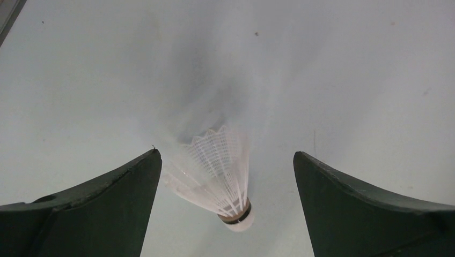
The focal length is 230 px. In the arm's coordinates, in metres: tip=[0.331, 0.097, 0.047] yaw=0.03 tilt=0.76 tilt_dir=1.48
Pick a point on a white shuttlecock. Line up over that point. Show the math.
White shuttlecock: at (204, 176)
Where the gripper would land: (220, 144)
Gap right in the picture ≈ -0.013 m
Gap up in the picture ≈ -0.027 m
Picture right, in the arm's axes = (cos(yaw), sin(yaw)) = (cos(0.03), sin(0.03)) = (1.000, 0.030)
Picture up, in the arm's axes = (-sin(yaw), cos(yaw)) = (-0.030, 1.000)
Move = gap right · picture right + gap up · picture up = -0.013 · (1.000, 0.030) + (-0.027) · (-0.030, 1.000) = (-0.012, -0.027) m
Target = tip + move = (0.331, 0.097) + (-0.012, -0.027) = (0.319, 0.070) m
Distance to move = √((-0.012)² + (-0.027)²) = 0.030 m
Lined up before moving (within 0.02 m)? 0.030 ≥ 0.02, so no
